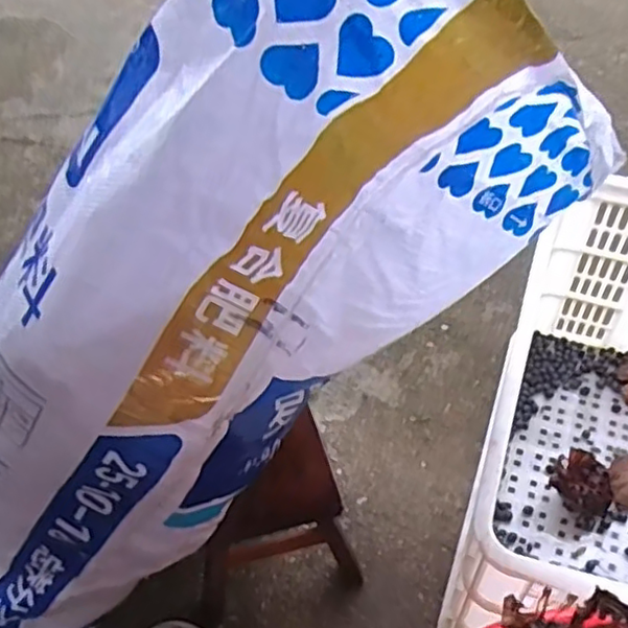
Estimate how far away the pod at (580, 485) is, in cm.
89.8
